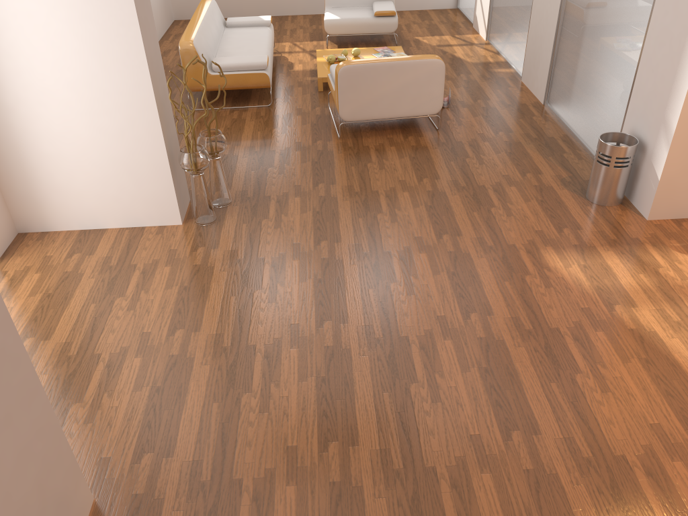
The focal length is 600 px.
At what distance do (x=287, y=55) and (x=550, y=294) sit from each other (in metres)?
5.13

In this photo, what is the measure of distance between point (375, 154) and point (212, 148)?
1494 millimetres

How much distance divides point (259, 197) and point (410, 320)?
67.9 inches

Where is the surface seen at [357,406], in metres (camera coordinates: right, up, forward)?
(0.06, -0.69, 2.76)

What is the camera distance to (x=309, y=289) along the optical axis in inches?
137

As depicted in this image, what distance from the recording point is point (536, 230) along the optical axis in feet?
12.9

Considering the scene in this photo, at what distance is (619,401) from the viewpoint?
2.74 m

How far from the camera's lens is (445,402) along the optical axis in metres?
2.76

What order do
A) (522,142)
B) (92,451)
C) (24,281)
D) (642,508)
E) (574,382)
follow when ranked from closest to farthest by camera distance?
(642,508)
(92,451)
(574,382)
(24,281)
(522,142)

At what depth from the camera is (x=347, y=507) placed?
2342 mm

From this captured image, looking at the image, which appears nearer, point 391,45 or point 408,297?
point 408,297

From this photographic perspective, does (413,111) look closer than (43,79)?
No

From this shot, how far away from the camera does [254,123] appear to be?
18.3 ft

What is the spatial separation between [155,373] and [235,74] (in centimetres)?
360

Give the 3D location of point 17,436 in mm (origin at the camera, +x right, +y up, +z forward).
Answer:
(-1015, -554, 1850)

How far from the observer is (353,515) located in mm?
2314

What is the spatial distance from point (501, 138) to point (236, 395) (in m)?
3.43

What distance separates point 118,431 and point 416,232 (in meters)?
2.19

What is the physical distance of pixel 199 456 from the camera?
2556 mm

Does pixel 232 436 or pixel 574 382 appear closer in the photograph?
pixel 232 436

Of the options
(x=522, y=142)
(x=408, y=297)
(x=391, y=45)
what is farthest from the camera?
(x=391, y=45)

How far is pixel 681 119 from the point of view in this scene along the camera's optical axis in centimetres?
360

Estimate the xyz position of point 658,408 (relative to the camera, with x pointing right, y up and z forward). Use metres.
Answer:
(1.42, -0.68, 2.70)
